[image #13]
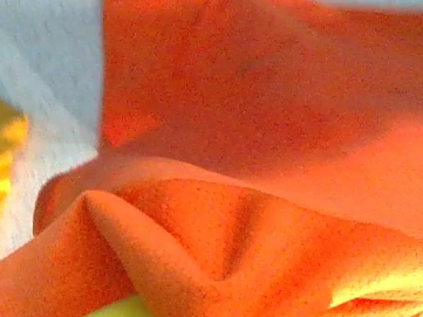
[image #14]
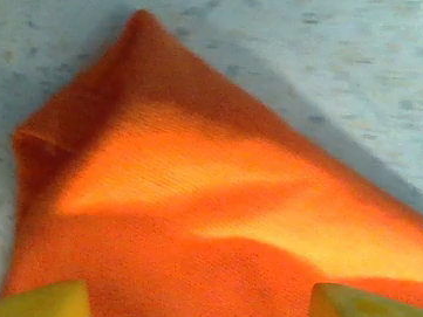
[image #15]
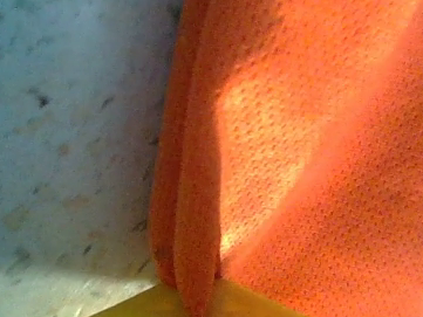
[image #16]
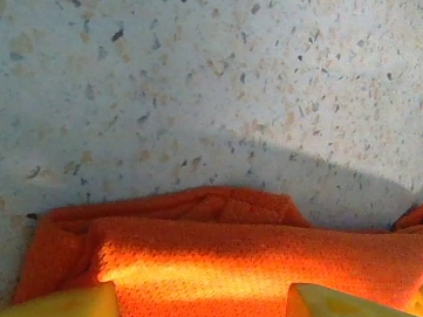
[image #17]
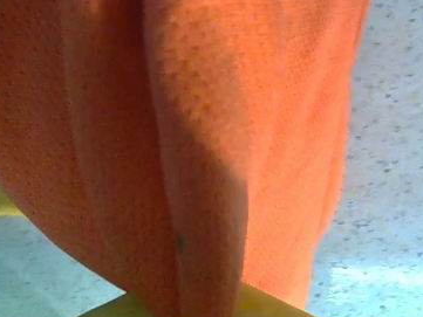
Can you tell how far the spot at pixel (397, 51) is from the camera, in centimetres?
I'd say 26.2 cm.
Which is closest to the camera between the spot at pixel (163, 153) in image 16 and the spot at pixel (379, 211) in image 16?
That would be the spot at pixel (163, 153) in image 16.
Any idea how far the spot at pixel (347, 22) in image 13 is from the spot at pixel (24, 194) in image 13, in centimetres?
My estimate is 34.1 cm.
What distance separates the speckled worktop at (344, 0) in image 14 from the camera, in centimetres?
Somewhere near 13.6 cm.
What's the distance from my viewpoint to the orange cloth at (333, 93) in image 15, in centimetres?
Looks like 8.6 cm.
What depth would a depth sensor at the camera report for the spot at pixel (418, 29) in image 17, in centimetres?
Somewhere near 25.7 cm.
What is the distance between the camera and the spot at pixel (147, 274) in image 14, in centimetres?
I'd say 13.2 cm.
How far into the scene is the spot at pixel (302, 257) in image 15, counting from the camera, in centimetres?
Roughly 11.0 cm.
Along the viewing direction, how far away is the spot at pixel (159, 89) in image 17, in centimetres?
6.8 cm, roughly.
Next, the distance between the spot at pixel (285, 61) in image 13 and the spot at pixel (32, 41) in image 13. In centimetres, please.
Straight line: 23.0 cm.
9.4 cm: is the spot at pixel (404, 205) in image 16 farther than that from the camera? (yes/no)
Yes
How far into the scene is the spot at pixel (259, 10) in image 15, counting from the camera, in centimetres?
The camera is 6.7 cm from the spot at pixel (259, 10) in image 15.
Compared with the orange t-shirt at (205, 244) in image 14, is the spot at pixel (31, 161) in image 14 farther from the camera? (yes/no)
No
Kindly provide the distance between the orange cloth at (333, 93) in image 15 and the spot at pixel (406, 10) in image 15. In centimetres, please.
~2.0 cm
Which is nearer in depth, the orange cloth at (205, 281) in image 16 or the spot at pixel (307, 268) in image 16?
The orange cloth at (205, 281) in image 16 is nearer the lens.
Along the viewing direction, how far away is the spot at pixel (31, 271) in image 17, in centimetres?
The spot at pixel (31, 271) in image 17 sits about 37.3 cm away.
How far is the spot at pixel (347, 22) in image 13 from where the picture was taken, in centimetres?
That's 45.2 cm.
